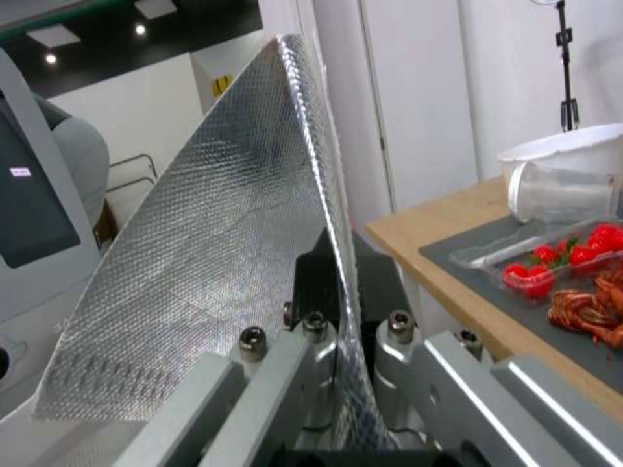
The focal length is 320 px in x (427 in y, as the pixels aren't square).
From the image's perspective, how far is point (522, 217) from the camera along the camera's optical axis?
59.2 cm

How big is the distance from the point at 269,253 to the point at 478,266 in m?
0.401

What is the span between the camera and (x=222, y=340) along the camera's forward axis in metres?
0.175

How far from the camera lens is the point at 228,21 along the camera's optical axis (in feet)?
14.639

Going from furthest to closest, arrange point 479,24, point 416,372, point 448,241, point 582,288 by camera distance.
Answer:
point 479,24
point 448,241
point 582,288
point 416,372

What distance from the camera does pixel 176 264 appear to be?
16.5 cm

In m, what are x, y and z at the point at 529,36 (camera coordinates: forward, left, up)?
(1.017, -0.700, 0.485)

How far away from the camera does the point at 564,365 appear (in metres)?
0.290

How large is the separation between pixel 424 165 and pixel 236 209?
1.325 meters

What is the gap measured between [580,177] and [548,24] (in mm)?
631

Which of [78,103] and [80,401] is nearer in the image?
[80,401]

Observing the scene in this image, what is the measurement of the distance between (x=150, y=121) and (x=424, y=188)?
2840 mm

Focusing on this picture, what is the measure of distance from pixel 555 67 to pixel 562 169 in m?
0.577

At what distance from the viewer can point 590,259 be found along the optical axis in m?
0.384

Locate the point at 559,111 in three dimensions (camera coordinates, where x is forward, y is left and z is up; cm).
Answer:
(96.8, -75.9, 28.8)

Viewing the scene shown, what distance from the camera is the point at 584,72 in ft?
2.846

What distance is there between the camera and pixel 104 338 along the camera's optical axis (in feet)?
0.500

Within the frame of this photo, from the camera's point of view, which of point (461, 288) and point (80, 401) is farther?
point (461, 288)

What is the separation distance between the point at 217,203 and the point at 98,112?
369.9 cm

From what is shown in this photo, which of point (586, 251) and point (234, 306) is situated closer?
point (234, 306)

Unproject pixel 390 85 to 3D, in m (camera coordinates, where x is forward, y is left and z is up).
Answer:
(1.303, -0.317, 0.465)

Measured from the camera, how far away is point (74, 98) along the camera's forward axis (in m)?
3.055

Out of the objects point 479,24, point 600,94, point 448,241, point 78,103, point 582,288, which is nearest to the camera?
point 582,288
